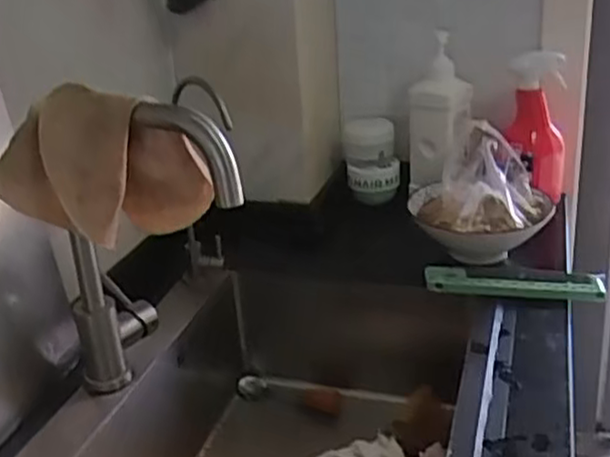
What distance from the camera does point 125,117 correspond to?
621mm

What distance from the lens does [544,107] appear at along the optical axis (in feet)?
3.76

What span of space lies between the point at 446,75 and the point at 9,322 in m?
0.68

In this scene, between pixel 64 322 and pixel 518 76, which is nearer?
pixel 64 322

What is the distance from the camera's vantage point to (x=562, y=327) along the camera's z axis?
2.873 feet

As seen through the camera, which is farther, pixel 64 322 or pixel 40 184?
pixel 64 322

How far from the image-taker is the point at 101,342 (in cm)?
77.6

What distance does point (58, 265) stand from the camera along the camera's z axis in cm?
79.7

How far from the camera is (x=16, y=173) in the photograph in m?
0.67

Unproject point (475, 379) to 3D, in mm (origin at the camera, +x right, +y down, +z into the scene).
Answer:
(180, 159, 777)

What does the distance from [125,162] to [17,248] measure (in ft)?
0.73

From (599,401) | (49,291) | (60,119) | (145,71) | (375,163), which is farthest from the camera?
(599,401)

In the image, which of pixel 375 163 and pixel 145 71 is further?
pixel 375 163

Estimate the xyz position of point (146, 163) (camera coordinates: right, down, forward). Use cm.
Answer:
(-14.5, -5.9, 66.7)

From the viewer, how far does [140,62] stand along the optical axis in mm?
999

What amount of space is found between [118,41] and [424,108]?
43.7 cm

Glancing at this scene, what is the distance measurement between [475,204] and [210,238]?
35.2cm

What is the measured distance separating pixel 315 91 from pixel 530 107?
328mm

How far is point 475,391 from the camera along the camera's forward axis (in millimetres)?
761

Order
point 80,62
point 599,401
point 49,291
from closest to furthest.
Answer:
point 49,291
point 80,62
point 599,401

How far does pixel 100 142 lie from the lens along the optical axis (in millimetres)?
625

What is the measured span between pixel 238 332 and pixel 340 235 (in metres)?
0.21

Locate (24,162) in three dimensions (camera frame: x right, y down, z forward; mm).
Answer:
(-259, -61, 665)
